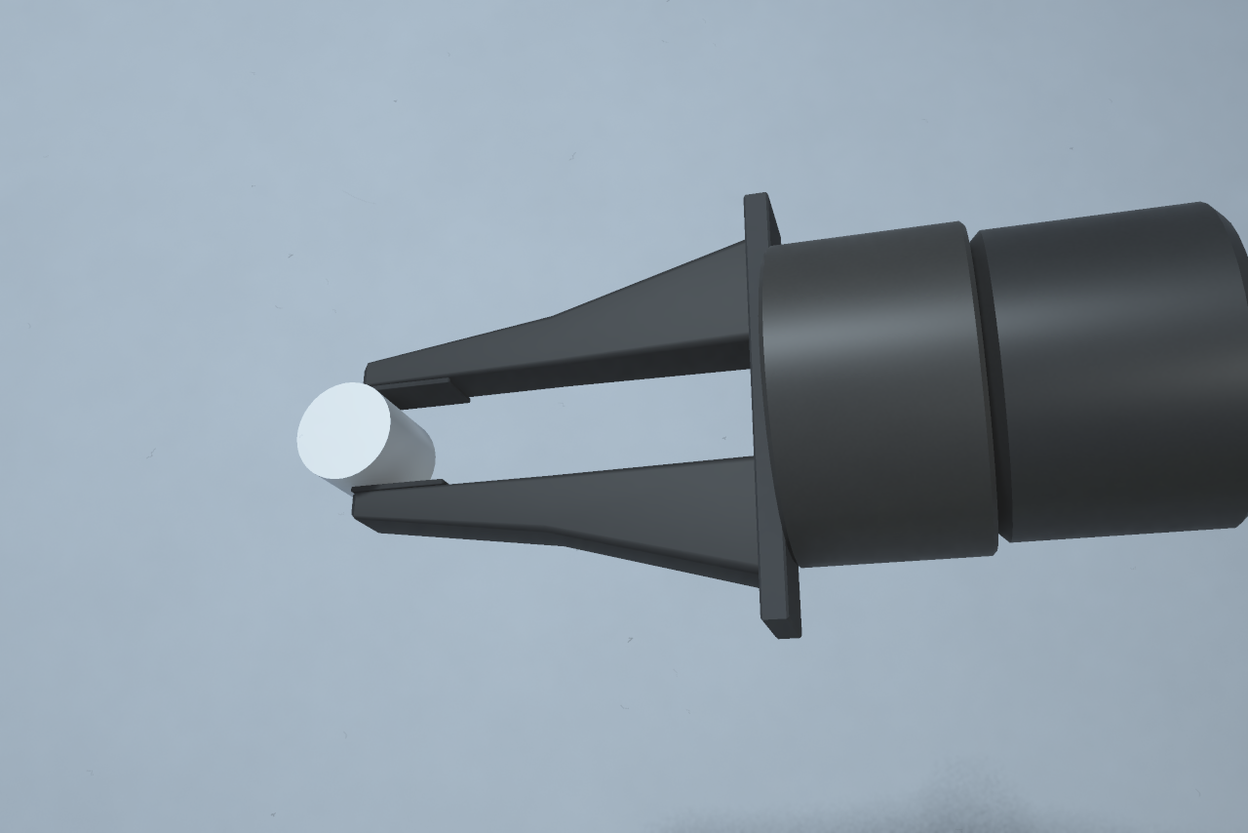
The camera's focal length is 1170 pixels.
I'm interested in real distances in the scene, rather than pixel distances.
* **distance between point <567, 514> and point <1246, 290>:** 15 cm
* **deeper object, point <1242, 459> vs point <567, 514>:** point <567, 514>
* **the cylinder at <363, 440> z distance from camera:** 28 cm
